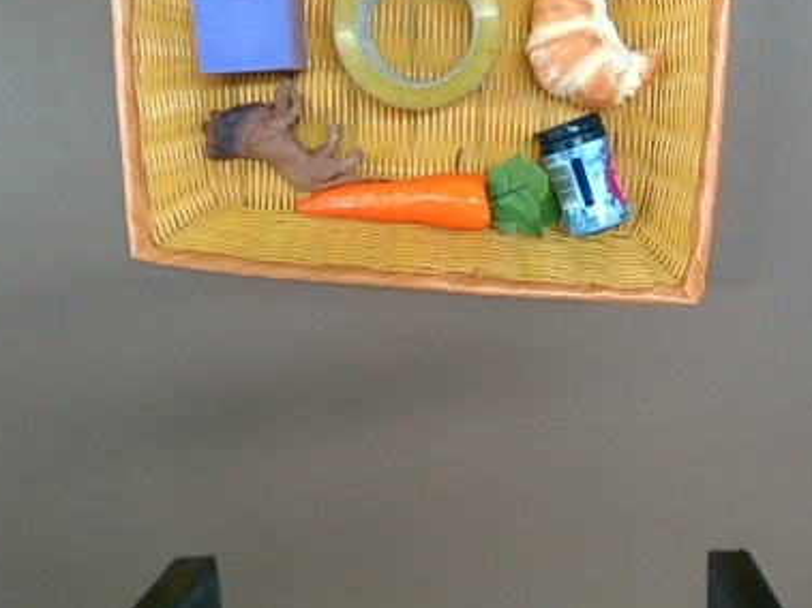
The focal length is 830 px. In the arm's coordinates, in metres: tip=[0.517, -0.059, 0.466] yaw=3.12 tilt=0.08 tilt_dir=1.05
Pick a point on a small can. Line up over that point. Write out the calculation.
Small can: at (575, 148)
Where the gripper would land: (521, 236)
Offset right in the image ≈ 0.038 m
Offset up in the image ≈ 0.063 m
Image right, in the arm's axes = (cos(yaw), sin(yaw)) = (cos(3.12), sin(3.12)) = (-1.000, 0.022)
Image up, in the arm's axes = (-sin(yaw), cos(yaw)) = (-0.022, -1.000)
Move = offset right × image right + offset up × image up = 0.038 × (-1.000, 0.022) + 0.063 × (-0.022, -1.000) = (-0.039, -0.062) m
Target = tip + move = (0.517, -0.059) + (-0.039, -0.062) = (0.478, -0.121) m
Length of the move = √((-0.039)² + (-0.062)²) = 0.073 m
Lined up already (within 0.02 m)? 0.073 ≥ 0.02, so no
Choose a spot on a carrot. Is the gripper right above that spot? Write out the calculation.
Carrot: at (453, 198)
Where the gripper would land: (521, 236)
Offset right in the image ≈ -0.048 m
Offset up in the image ≈ 0.029 m
Image right, in the arm's axes = (cos(yaw), sin(yaw)) = (cos(3.12), sin(3.12)) = (-1.000, 0.022)
Image up, in the arm's axes = (-sin(yaw), cos(yaw)) = (-0.022, -1.000)
Move = offset right × image right + offset up × image up = -0.048 × (-1.000, 0.022) + 0.029 × (-0.022, -1.000) = (0.047, -0.030) m
Target = tip + move = (0.517, -0.059) + (0.047, -0.030) = (0.564, -0.089) m
Length of the move = √(0.047² + (-0.030)²) = 0.056 m
Lined up (within 0.02 m)? 0.056 ≥ 0.02, so no
